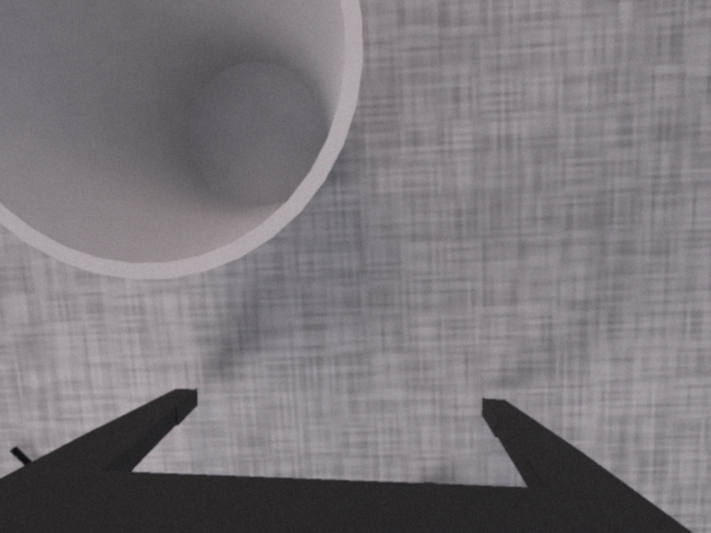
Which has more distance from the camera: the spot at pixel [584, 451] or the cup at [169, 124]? the spot at pixel [584, 451]
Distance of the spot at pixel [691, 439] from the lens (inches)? 6.3 inches
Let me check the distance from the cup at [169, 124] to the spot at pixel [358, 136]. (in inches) 2.5 inches
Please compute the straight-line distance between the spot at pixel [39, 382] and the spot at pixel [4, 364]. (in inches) 0.6 inches
